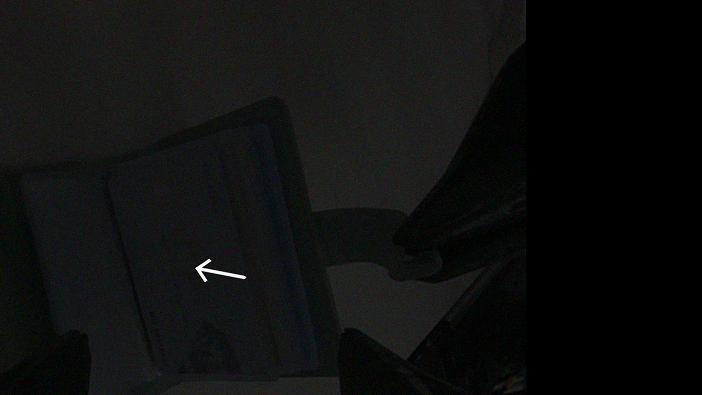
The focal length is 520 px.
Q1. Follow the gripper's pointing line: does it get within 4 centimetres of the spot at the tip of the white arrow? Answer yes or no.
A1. yes

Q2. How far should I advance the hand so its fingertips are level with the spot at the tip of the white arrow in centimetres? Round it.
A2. 5

